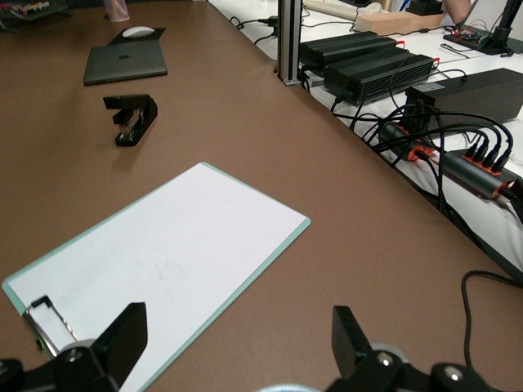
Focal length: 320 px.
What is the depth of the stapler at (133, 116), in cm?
55.7
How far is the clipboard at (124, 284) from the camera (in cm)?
39.6
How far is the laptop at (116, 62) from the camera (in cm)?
87.0
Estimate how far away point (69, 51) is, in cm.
102.7
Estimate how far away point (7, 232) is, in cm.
42.0
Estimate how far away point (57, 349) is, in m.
0.295
